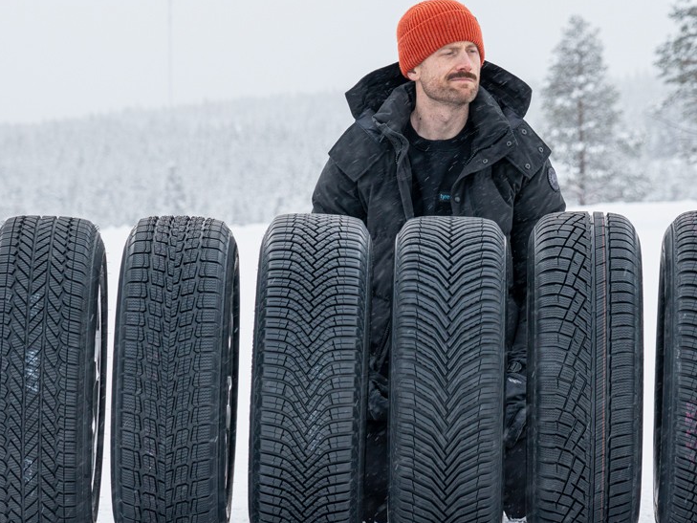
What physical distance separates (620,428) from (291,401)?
1.09 m

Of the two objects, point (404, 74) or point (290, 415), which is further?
point (404, 74)

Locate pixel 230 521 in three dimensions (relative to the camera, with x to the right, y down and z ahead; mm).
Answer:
(-496, 1104, 4546)

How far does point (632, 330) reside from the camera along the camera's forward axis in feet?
11.2

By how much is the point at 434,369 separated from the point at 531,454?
1.54ft

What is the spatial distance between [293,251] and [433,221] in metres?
0.49

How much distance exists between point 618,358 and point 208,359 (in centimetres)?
133

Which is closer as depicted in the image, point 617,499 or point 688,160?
point 617,499

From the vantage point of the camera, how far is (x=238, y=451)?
288 inches

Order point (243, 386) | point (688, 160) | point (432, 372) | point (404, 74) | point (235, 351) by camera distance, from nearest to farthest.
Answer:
point (432, 372) → point (235, 351) → point (404, 74) → point (243, 386) → point (688, 160)

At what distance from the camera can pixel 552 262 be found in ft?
11.4

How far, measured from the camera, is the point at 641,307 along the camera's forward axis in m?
3.48

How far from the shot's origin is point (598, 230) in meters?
3.51

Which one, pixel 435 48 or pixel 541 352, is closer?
pixel 541 352

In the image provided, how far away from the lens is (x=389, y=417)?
11.4ft

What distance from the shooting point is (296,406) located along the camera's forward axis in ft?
11.3

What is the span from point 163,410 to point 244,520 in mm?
1289

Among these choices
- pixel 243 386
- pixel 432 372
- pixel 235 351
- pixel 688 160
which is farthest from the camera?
pixel 688 160

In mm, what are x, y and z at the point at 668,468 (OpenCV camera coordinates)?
(1077, 700, 3473)

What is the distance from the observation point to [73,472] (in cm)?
358

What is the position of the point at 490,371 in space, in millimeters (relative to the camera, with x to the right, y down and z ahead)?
(455, 355, 3381)

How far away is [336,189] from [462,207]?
63 cm

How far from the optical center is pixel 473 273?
3.42m
